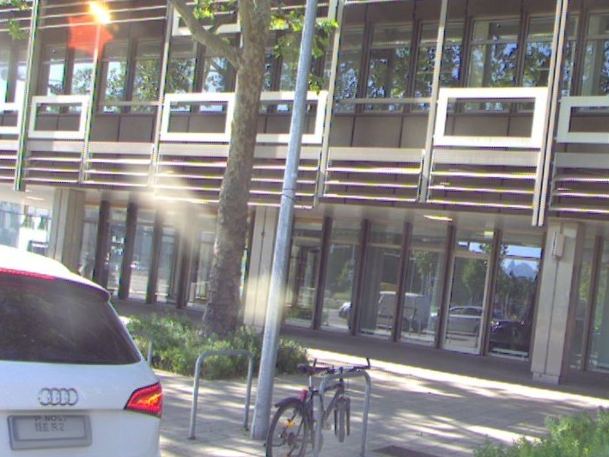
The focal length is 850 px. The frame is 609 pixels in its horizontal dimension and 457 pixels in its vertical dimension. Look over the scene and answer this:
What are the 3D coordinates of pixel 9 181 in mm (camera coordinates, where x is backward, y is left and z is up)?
(-24448, 8133, 1201)

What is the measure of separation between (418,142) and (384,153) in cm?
116

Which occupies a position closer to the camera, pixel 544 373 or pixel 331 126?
pixel 544 373

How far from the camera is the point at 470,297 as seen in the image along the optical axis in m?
22.4

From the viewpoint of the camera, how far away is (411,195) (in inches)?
726

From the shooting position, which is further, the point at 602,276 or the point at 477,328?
the point at 477,328

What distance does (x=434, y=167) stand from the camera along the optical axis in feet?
56.3

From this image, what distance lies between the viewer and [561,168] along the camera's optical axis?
1569 centimetres

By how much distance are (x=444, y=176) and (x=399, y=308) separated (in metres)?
5.86

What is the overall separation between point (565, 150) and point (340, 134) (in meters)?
5.30

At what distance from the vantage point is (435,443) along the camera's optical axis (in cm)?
950

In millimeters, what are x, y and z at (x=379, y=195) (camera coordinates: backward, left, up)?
(-17905, -1598, 658)

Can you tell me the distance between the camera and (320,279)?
23.3 m

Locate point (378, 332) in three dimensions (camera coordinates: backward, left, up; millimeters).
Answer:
(-25814, -2293, -3076)

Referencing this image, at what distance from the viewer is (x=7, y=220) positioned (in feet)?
268

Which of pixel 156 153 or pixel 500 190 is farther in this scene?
pixel 156 153

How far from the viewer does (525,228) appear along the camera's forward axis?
19.2 metres

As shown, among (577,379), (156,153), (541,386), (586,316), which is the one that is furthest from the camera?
(156,153)

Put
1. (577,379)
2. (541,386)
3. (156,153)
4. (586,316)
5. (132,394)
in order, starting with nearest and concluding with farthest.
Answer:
(132,394) → (541,386) → (577,379) → (586,316) → (156,153)

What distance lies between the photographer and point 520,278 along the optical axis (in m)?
30.2

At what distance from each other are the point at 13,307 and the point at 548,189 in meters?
13.1

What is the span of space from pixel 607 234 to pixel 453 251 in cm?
412

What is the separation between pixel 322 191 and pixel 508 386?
5.76 m
